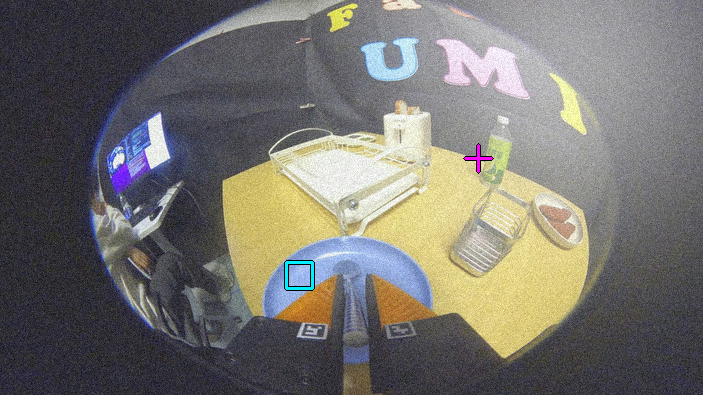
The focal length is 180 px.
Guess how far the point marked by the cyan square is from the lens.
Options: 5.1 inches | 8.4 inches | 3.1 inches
8.4 inches

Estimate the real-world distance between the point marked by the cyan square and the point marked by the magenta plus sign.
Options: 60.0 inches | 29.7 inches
29.7 inches

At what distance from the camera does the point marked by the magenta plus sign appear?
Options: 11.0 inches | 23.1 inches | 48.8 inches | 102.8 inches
23.1 inches

